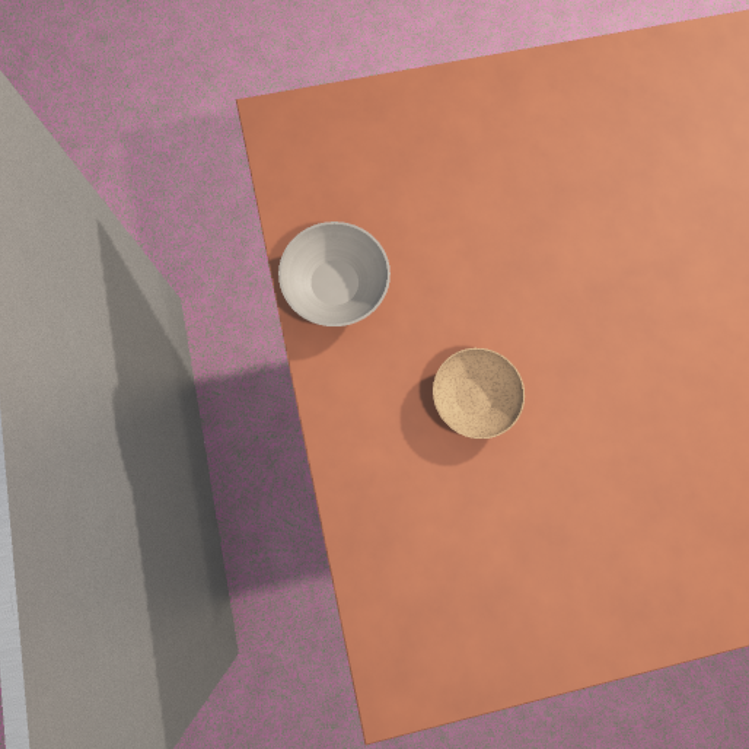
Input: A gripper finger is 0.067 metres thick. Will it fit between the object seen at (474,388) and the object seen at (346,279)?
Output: yes
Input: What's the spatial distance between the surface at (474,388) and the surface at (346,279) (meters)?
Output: 0.229 metres
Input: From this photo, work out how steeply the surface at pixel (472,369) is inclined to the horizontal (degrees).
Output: 30°
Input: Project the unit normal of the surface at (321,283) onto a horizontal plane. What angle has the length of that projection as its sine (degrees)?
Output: 0°
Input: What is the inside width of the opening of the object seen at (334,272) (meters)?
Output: 0.140 metres
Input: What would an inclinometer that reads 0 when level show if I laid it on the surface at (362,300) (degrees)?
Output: 39°
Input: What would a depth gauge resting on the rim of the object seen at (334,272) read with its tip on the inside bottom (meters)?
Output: 0.036 metres
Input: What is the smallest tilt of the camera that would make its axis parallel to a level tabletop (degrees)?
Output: 78°
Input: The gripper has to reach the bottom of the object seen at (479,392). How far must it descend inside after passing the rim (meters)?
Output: 0.027 metres
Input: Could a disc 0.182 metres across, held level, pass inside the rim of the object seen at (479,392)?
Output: no
